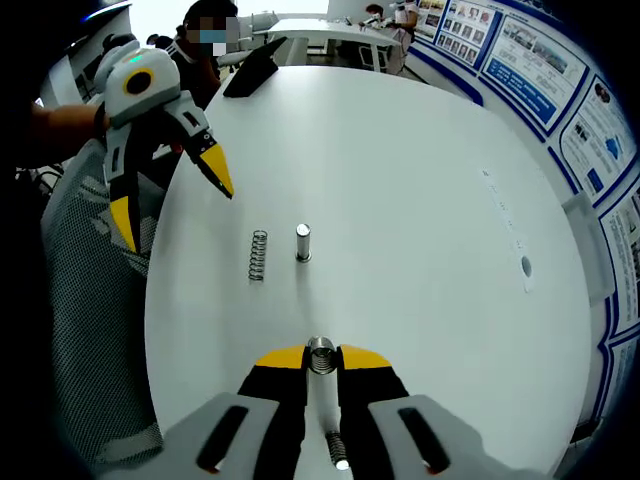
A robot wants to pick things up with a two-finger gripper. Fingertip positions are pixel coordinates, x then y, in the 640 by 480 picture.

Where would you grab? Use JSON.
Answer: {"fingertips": [[242, 253], [276, 254]]}

